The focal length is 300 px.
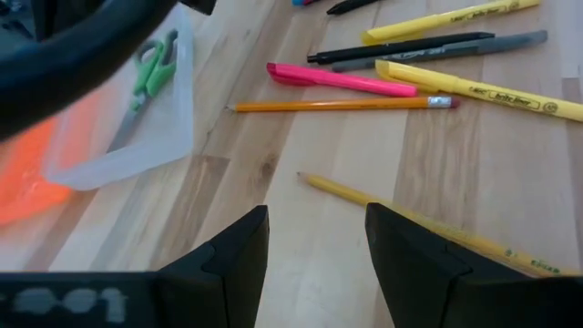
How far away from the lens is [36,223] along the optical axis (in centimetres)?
28.0

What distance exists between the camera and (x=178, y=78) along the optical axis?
273 mm

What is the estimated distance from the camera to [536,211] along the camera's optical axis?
0.523 feet

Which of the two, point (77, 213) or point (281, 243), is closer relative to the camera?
point (281, 243)

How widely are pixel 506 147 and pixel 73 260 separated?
0.33 metres

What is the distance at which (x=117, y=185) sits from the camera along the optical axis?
0.27 metres

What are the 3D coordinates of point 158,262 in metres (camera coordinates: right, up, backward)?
(-0.099, -0.071, -0.217)

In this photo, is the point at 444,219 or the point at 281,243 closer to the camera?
the point at 444,219

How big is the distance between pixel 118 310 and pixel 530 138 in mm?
223

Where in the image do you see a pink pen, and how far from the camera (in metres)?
[340, 81], 0.241 metres

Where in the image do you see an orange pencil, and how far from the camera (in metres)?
(342, 104), 0.232 metres

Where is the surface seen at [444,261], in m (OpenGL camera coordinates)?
(0.033, -0.021, -0.064)

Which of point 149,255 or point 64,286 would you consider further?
point 149,255

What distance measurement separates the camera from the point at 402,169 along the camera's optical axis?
0.20 metres

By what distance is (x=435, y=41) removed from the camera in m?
0.23

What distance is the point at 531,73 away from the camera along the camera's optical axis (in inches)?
7.88

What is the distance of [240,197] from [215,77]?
5.84 inches

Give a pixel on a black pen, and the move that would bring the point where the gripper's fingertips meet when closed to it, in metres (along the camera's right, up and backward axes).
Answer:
(401, 48), offset (0.077, 0.115, -0.128)

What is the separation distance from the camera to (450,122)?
0.659ft

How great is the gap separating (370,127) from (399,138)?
0.077 feet

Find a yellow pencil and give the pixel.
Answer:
(437, 228)

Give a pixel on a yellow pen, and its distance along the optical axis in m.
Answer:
[478,90], 0.197 m

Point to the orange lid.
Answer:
[32,178]
